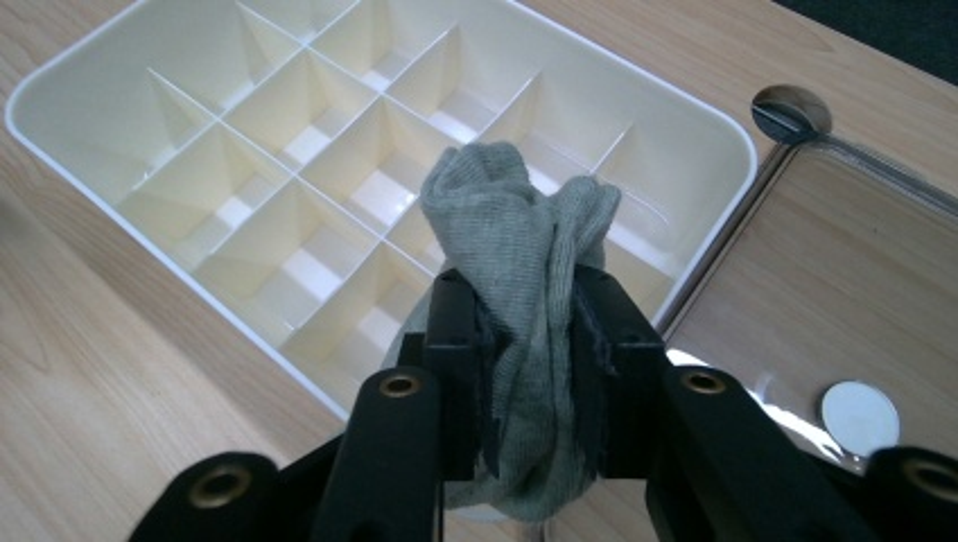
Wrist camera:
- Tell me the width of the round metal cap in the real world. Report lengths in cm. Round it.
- 5 centimeters
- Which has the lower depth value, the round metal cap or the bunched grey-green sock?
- The bunched grey-green sock
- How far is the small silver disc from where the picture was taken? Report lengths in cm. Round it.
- 24 centimeters
